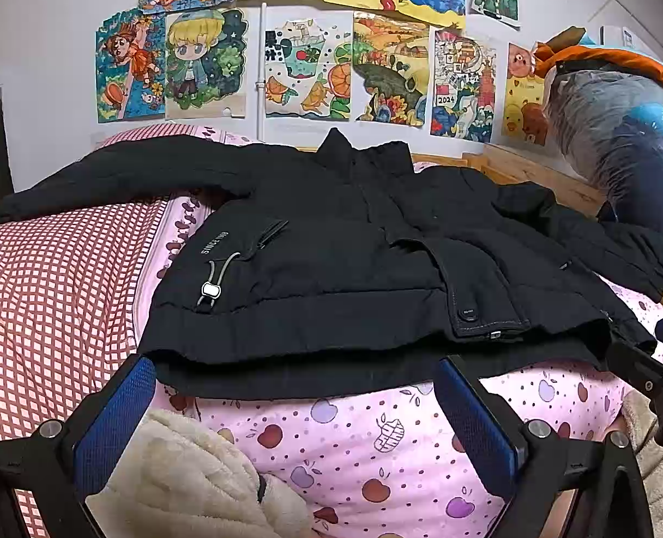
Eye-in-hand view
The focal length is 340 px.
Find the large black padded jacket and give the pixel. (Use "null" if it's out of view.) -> 343,265
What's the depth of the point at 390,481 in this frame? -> 19 cm
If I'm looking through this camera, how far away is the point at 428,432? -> 20 cm
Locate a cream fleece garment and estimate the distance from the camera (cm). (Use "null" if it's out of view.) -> 202,499, 15 cm
